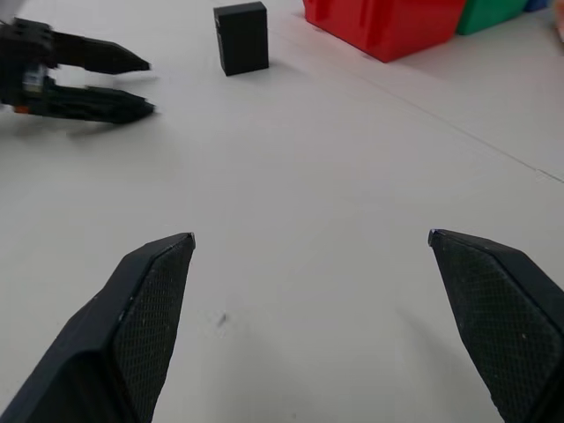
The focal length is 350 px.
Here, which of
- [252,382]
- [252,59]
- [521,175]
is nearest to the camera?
[252,382]

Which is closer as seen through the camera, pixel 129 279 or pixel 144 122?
pixel 129 279

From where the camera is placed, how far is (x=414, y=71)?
329mm

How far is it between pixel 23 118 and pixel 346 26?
313 mm

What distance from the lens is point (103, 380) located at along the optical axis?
2.28 inches

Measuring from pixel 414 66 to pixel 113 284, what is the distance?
35.3 cm

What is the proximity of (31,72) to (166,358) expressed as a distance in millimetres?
254

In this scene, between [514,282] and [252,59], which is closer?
[514,282]

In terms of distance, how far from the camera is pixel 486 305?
75 millimetres

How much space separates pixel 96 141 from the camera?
0.259m

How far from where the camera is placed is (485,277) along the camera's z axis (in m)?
0.076

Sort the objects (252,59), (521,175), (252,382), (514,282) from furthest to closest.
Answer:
1. (252,59)
2. (521,175)
3. (252,382)
4. (514,282)

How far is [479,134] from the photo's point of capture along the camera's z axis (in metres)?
0.261

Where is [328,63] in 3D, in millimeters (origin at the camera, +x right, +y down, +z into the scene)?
(50, -146, 343)

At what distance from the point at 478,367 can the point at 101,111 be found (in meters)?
0.279

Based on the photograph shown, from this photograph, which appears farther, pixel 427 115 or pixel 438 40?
pixel 438 40

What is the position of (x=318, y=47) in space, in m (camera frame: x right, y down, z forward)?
(0.043, -0.175, 0.368)

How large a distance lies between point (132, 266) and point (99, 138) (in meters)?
0.224

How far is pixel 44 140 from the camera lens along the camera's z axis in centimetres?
26.0

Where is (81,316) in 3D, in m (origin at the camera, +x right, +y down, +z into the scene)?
(-0.035, 0.019, 0.062)

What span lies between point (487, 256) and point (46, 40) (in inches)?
12.03

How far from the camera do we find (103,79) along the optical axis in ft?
1.057

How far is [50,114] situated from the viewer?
9.95 inches
